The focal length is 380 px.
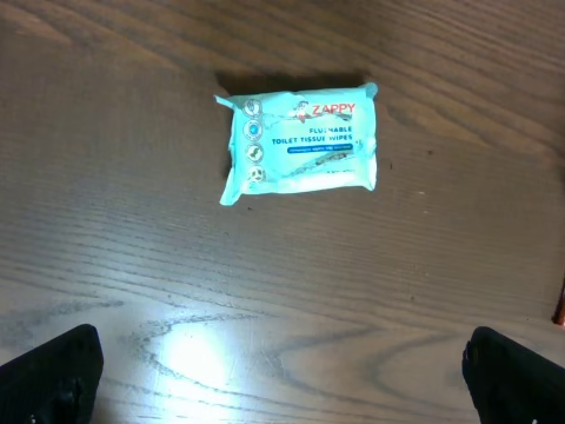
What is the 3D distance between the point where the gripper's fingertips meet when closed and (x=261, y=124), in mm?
195

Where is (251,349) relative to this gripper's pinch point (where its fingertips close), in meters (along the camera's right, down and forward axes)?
(-0.026, 0.084, 0.233)

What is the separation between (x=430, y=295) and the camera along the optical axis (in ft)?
1.175

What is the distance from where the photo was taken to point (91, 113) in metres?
0.270

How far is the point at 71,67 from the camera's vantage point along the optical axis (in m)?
0.262

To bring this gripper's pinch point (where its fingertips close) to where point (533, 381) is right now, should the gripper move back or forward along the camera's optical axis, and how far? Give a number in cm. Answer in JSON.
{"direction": "back", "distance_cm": 2.5}

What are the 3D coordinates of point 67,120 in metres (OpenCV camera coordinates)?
(-0.152, -0.064, 0.267)

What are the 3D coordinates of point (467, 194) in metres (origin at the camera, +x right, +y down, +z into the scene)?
(0.169, -0.016, 0.348)

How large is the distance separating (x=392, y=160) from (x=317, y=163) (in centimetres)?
8.3

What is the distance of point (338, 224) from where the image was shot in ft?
1.068

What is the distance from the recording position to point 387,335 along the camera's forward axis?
0.355 metres

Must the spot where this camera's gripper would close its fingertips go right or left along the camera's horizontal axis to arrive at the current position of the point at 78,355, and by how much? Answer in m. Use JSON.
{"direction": "left", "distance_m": 0.047}

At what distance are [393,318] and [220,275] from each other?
0.166 metres

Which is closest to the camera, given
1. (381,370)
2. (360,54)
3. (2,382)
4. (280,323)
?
(2,382)

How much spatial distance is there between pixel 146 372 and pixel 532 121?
0.406 m

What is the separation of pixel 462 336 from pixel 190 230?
281 mm

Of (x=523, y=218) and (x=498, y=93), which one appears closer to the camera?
(x=498, y=93)

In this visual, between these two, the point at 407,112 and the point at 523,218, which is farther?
the point at 523,218

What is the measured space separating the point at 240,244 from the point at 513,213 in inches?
10.27

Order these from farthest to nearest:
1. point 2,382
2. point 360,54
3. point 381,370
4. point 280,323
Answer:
point 381,370 > point 280,323 > point 360,54 > point 2,382

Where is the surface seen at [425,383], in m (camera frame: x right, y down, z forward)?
(0.141, 0.169, 0.375)

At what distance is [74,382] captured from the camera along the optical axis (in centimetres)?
8.8

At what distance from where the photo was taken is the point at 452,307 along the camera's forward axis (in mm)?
366

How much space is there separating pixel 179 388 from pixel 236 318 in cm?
7.6

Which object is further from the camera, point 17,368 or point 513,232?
point 513,232

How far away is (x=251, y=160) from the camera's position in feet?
0.882

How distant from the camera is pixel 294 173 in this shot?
27.8 cm
